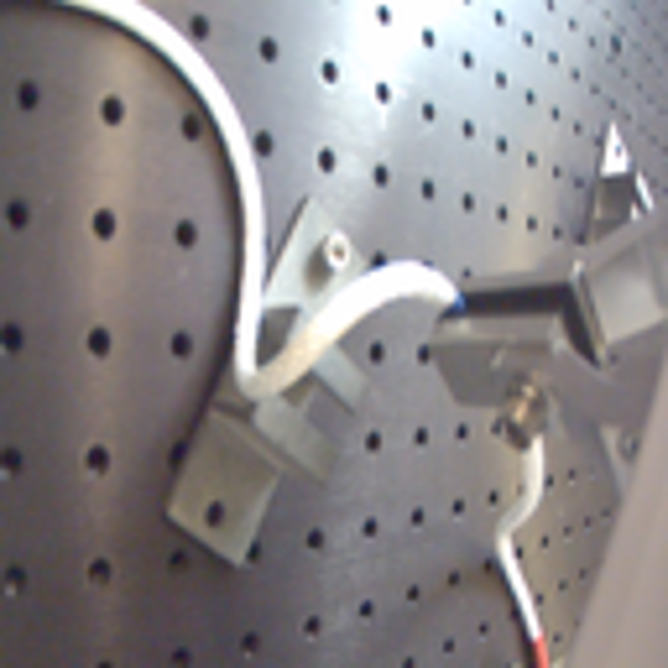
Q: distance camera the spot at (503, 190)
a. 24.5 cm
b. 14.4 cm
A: a. 24.5 cm
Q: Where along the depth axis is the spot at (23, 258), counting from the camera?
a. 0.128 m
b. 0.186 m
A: a. 0.128 m
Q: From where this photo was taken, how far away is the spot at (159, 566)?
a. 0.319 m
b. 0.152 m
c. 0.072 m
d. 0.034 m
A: b. 0.152 m
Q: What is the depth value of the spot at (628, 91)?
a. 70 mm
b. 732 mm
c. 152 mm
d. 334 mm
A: d. 334 mm
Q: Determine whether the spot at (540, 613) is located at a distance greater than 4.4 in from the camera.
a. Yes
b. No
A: a. Yes
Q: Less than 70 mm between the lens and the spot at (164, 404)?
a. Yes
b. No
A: b. No
